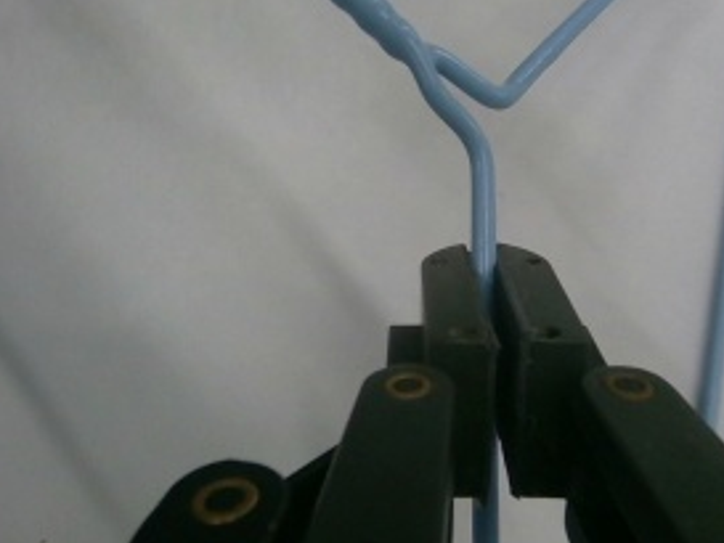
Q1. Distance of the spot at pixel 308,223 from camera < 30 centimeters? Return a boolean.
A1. True

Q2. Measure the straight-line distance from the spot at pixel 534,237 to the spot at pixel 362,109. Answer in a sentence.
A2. That's roughly 6.3 centimeters.

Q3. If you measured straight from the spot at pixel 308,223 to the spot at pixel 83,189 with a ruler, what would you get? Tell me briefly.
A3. ~6.1 centimeters

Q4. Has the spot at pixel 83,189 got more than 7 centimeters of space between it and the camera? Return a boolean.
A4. True

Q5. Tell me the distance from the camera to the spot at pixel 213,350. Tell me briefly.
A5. Estimated at 14.9 centimeters.

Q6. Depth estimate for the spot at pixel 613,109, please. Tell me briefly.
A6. 17.3 centimeters.

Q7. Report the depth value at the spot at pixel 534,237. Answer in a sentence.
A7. I'd say 15.9 centimeters.

